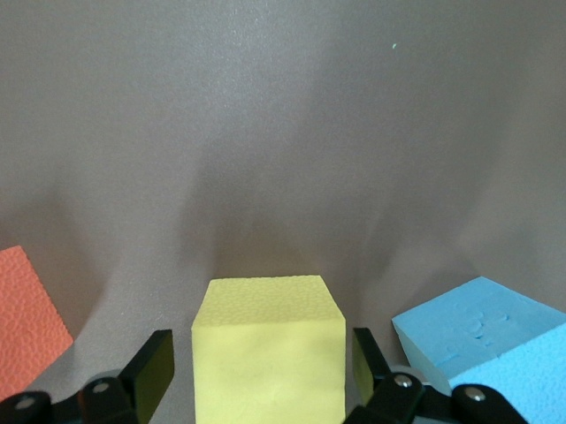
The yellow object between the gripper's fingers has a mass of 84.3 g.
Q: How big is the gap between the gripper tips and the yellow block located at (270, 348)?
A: 3.8 cm
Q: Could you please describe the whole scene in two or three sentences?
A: Three blocks rest on a plain grey surface: a reddish-orange one on the left, a yellow one in the middle and a light blue one on the right. The two black fingers of a gripper reach in from the bottom edge, on either side of the yellow block. Soft shadows fall across the surface behind the blocks.
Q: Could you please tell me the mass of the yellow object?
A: 84.3 g
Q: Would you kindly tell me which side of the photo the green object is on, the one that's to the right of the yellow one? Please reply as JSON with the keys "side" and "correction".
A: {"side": "right", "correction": "The object to the right of the yellow one is light blue, not green."}
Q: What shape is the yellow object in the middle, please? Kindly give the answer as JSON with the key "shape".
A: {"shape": "cube-like block"}
